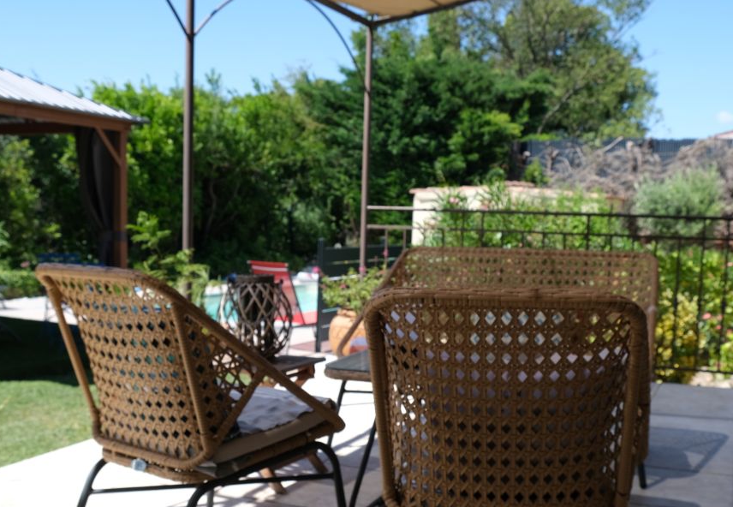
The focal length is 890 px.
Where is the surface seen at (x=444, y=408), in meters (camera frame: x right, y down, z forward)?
(0.15, 0.30, 1.70)

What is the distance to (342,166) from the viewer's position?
21931 millimetres

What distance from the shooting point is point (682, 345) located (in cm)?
660

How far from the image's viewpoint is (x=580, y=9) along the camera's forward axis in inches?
1103

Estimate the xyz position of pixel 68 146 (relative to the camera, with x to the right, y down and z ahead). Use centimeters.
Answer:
(-487, -173, 1452)

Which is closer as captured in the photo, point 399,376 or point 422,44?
point 399,376

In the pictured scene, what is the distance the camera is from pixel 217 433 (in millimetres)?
2203

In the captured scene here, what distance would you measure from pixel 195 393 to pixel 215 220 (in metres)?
15.2

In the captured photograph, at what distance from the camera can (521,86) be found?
22.6 meters

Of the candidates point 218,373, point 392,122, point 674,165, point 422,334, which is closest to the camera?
point 422,334

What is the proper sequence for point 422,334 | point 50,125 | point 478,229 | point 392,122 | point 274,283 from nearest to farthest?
1. point 422,334
2. point 274,283
3. point 478,229
4. point 50,125
5. point 392,122

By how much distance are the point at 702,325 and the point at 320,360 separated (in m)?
4.80

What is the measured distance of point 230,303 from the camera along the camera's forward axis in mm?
3649

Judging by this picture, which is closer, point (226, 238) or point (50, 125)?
point (50, 125)

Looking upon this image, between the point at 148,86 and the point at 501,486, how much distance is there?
15755 mm

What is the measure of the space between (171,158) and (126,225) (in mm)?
7516

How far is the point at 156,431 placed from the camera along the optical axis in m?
2.26

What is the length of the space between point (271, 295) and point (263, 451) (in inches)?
47.5

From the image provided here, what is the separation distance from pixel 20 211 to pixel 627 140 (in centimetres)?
1038

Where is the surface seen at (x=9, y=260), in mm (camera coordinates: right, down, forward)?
(-5462, 114, 13522)

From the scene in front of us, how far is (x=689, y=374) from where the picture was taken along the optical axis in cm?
677

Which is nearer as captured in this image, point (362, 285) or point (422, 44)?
point (362, 285)

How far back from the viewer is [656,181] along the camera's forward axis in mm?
15214
